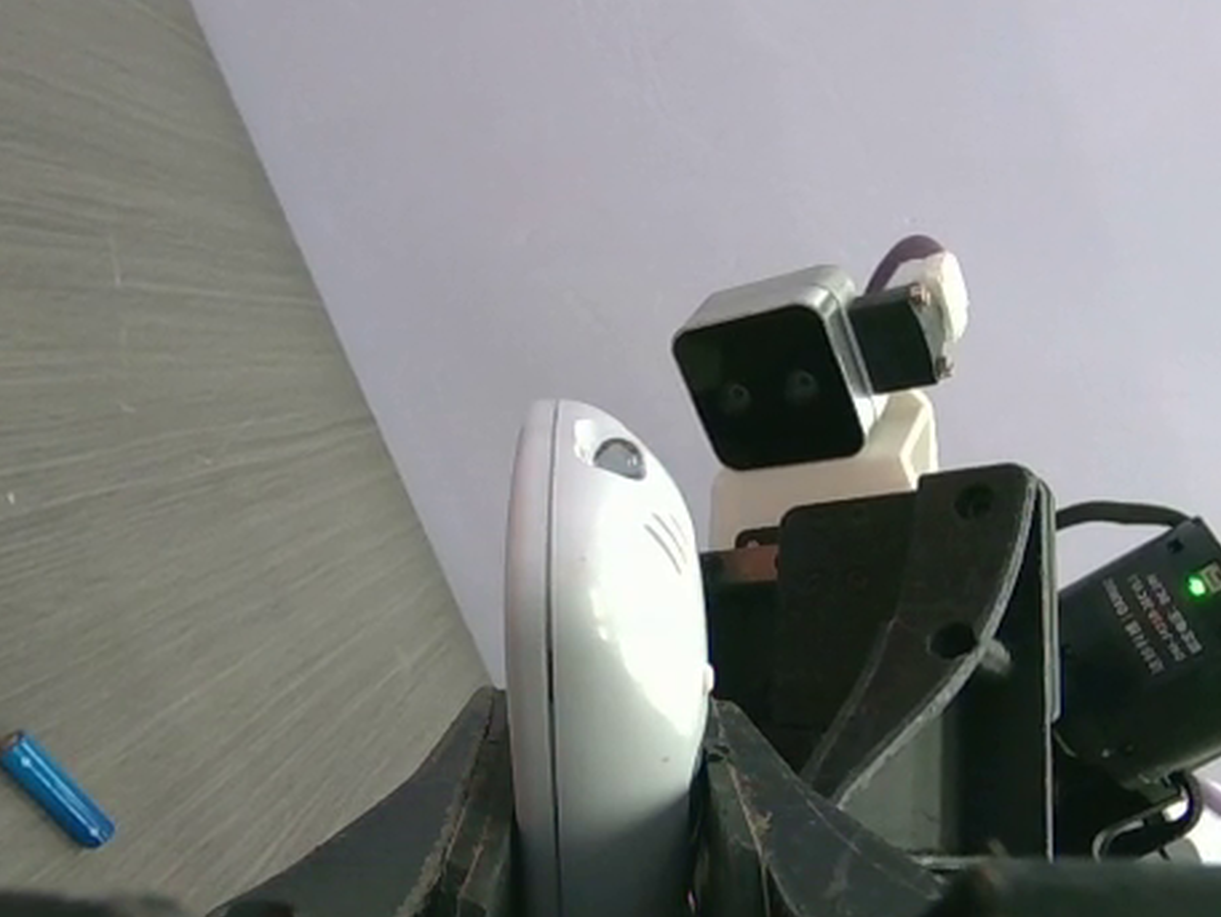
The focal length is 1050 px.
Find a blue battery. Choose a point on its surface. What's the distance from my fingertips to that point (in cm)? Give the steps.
Where the fingertips would meet: at (611, 720), depth ≈ 14.9 cm
Blue battery: at (20, 752), depth ≈ 30.3 cm
Forward = object depth - fingertip depth = 30.3 - 14.9 = 15.4 cm
Right of the fingertips ≈ -17.6 cm
Down from the fingertips ≈ 2.9 cm
Total distance = √(forward² + right² + down²) = √(15.4² + (-17.6)² + 2.9²) = 23.6 cm
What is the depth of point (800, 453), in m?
0.261
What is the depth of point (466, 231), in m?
0.709
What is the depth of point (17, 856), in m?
0.298
